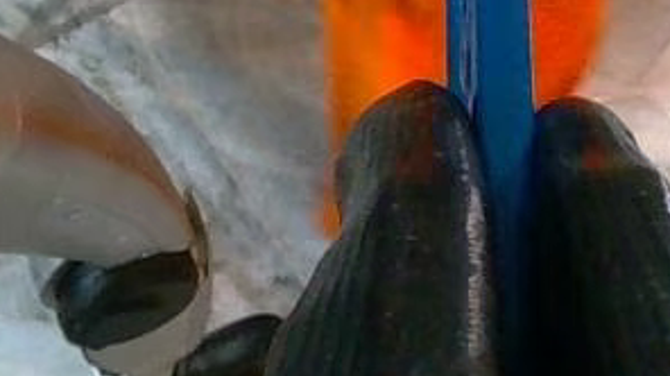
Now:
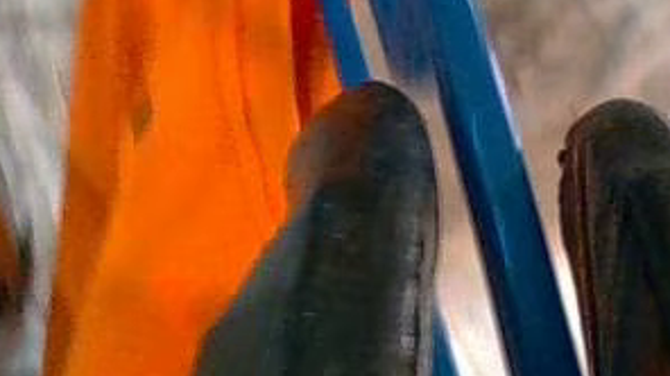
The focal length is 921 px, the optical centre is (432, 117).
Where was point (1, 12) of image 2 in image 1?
[78, 1]
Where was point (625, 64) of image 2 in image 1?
out of view
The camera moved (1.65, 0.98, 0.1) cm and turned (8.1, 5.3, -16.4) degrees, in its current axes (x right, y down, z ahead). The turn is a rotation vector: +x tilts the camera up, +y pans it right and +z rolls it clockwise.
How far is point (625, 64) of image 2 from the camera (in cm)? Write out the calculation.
Match in image 1: out of view, so can't triangulate
Estimated depth ≈ 122.9 cm
